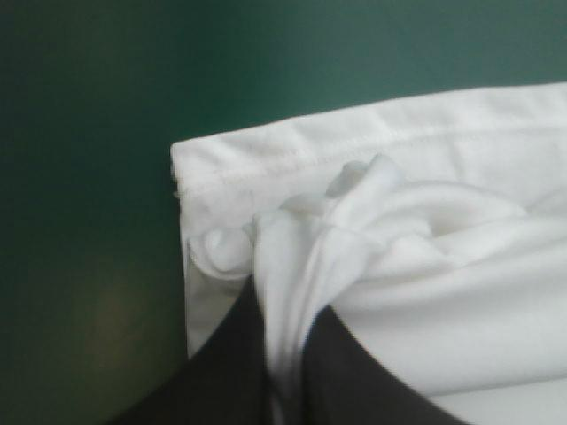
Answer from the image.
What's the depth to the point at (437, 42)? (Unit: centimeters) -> 20.0 cm
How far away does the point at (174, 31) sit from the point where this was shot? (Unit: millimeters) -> 204 mm
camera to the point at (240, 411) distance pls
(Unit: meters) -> 0.061 m
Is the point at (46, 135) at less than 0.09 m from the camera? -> No
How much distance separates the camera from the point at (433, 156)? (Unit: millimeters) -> 183 mm
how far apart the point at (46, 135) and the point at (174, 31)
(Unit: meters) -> 0.075 m
